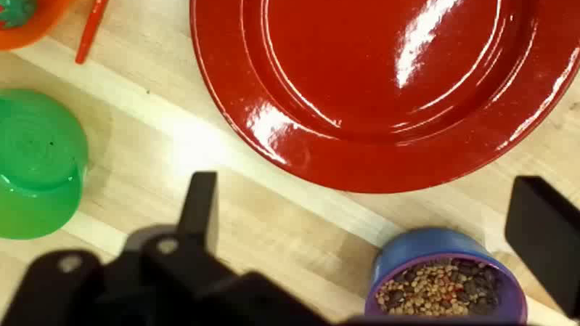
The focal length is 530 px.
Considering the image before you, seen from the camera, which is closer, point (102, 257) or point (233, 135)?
point (233, 135)

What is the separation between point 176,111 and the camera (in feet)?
1.33

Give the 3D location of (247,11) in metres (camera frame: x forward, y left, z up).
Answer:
(0.358, 0.029, 0.104)

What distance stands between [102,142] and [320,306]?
0.24 m

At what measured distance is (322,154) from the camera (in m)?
0.40

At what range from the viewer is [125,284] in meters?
0.11

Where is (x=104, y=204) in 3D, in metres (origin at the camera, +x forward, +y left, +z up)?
(0.449, 0.158, -0.035)

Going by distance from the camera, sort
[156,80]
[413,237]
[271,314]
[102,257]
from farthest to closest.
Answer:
1. [102,257]
2. [413,237]
3. [156,80]
4. [271,314]

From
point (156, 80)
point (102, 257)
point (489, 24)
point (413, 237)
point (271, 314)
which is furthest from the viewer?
point (102, 257)

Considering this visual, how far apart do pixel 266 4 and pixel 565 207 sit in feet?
0.88

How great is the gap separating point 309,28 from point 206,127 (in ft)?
0.37

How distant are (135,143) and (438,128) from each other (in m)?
0.23

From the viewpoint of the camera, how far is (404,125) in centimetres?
39.9

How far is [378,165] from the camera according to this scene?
40.2 cm

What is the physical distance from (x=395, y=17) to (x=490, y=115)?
97mm

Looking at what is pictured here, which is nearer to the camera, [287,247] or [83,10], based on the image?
[83,10]

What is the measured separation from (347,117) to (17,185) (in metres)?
0.28

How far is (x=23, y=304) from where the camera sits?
93 mm

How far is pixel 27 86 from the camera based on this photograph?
40.1 centimetres

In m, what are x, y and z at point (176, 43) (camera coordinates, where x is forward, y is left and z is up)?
(0.383, 0.084, 0.087)

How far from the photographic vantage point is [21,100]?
1.243ft

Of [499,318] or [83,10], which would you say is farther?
[499,318]

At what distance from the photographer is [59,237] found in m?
0.47
